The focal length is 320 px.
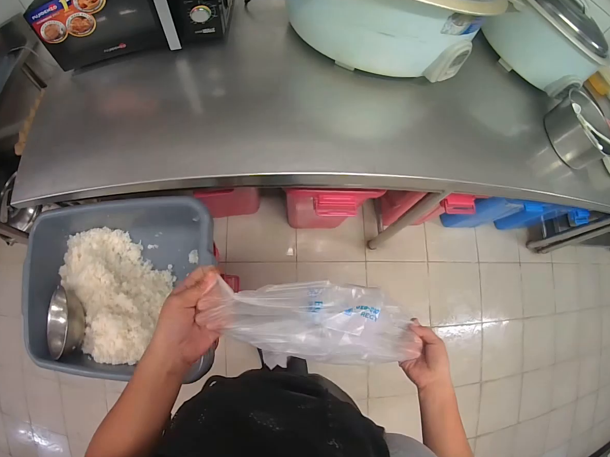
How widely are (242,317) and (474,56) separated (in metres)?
0.828

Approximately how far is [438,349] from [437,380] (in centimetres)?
5.1

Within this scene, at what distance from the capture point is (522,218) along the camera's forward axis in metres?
1.368

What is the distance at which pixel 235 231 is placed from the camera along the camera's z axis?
1379 mm

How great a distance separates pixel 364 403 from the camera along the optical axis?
1.207 m

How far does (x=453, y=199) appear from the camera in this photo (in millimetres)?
911

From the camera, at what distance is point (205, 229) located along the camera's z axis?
597mm

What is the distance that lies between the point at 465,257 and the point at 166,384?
1466 mm

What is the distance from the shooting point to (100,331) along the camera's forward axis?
548 mm

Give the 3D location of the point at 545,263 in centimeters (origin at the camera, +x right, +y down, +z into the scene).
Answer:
(140.2, 15.7, 145.5)

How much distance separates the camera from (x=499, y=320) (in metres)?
1.337

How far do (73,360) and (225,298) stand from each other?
20.54 inches

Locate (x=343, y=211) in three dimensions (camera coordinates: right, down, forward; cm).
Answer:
(10.6, -4.7, 87.3)

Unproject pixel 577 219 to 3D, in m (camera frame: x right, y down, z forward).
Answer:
(1.123, -0.078, 0.955)

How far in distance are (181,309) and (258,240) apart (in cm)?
104.1

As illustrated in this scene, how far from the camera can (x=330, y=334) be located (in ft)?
1.261

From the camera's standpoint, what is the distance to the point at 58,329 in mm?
561
